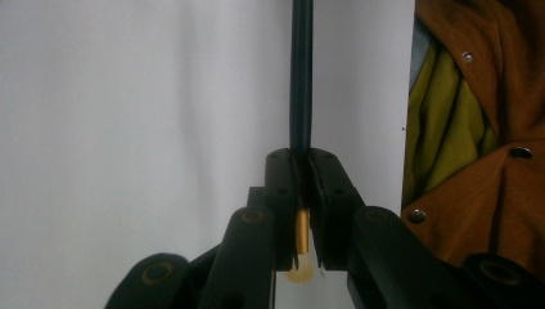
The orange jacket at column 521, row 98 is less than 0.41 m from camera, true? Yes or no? Yes.
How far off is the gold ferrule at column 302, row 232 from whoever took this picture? About 0.089 m.
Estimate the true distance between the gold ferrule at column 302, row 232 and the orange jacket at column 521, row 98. About 0.237 m.
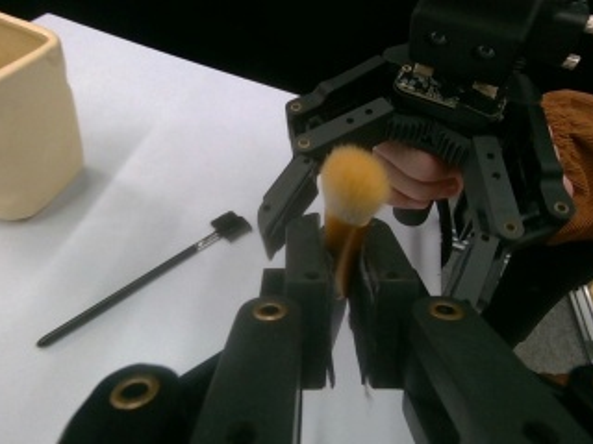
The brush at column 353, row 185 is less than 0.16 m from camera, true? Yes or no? Yes.
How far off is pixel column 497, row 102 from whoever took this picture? About 0.175 m.
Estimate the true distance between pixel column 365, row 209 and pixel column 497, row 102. About 0.134 m.
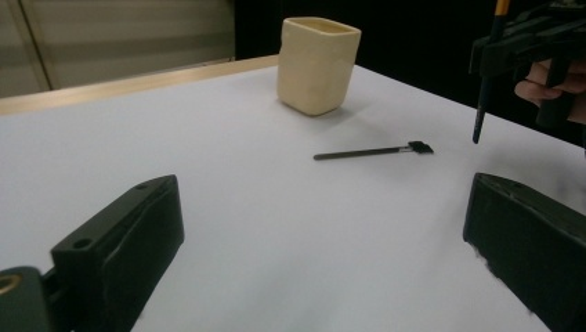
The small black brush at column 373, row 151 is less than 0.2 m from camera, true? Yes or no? No.
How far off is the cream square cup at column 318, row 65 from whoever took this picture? About 0.364 m.
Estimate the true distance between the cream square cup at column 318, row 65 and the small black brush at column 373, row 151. About 0.123 m.
